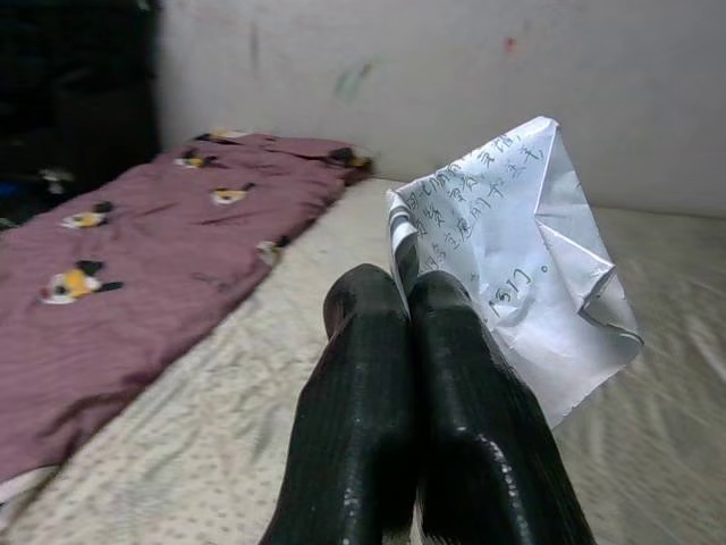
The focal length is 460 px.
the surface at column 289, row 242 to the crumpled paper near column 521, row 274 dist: 90 cm
